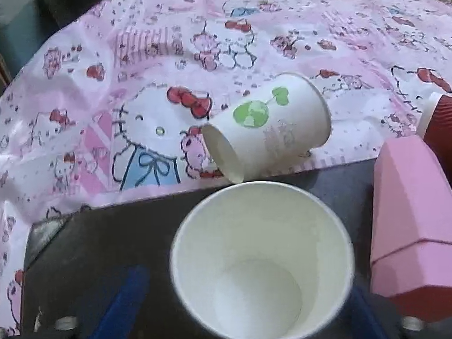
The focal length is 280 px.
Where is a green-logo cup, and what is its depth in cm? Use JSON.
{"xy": [272, 129], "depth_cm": 18.4}
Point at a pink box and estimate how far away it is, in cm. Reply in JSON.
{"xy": [418, 236], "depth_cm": 11.7}
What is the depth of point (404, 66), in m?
0.316
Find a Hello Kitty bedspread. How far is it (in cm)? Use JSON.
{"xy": [282, 38], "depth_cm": 35.8}
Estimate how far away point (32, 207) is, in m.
0.202
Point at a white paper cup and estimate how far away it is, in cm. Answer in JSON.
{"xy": [259, 264], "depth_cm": 14.6}
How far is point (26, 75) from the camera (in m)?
0.260
